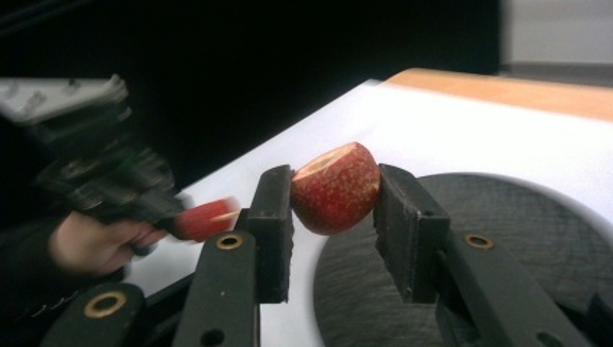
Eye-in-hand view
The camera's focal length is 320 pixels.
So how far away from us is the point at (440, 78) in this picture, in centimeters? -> 56.5cm.
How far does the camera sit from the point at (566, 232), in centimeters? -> 21.9cm.
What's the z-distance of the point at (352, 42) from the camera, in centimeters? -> 89.1cm.
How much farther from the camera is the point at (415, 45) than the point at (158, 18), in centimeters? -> 40.9cm.
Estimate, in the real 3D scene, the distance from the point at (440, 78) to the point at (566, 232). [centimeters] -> 41.0cm.
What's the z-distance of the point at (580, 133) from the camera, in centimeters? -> 31.3cm.
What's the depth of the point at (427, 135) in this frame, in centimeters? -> 40.6cm.
